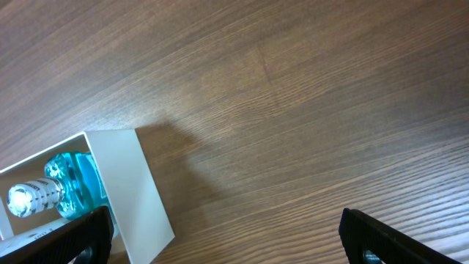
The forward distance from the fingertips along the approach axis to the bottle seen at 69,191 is 13 cm.
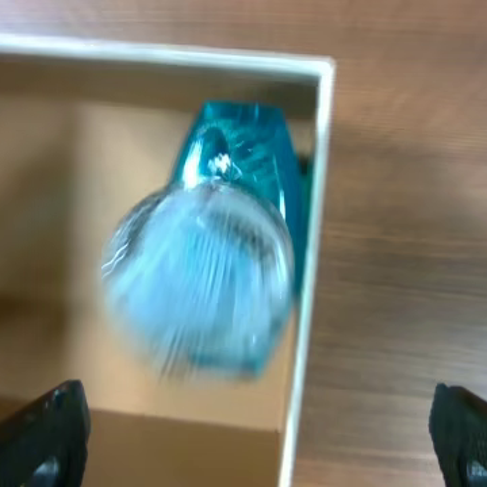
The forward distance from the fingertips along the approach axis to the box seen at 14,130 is 18 cm.
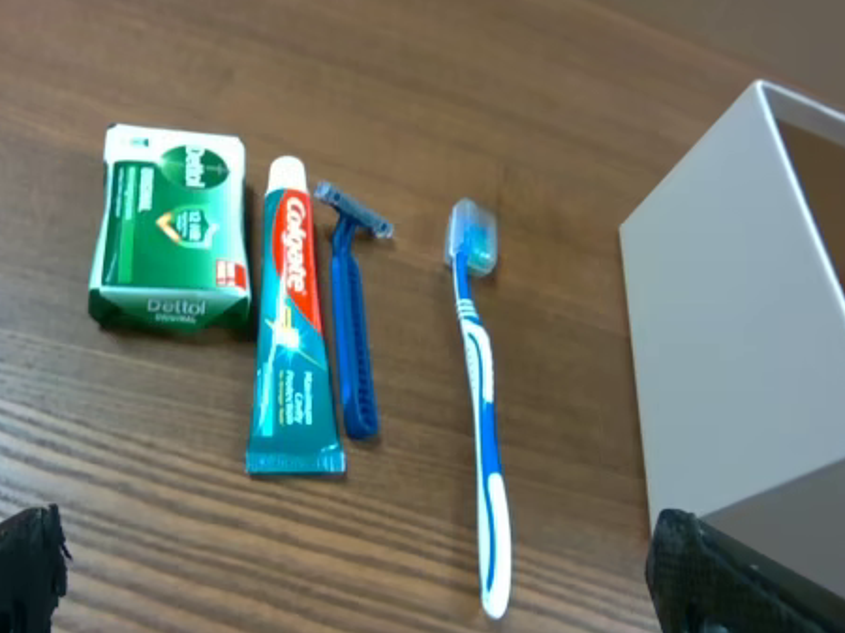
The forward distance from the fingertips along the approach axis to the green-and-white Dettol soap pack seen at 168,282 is 13 cm.
